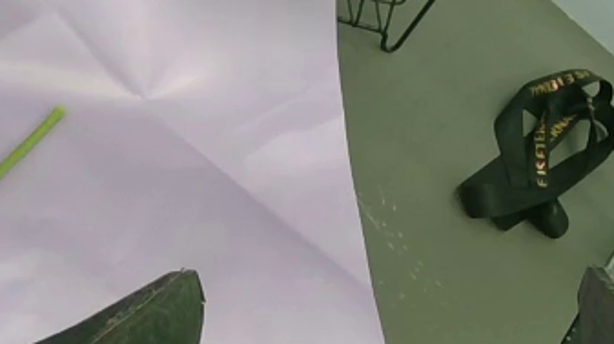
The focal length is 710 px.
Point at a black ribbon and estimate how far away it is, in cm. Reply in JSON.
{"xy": [516, 186], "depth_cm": 58.5}
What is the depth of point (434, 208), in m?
0.544
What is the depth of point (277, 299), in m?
0.442
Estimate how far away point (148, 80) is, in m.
0.482
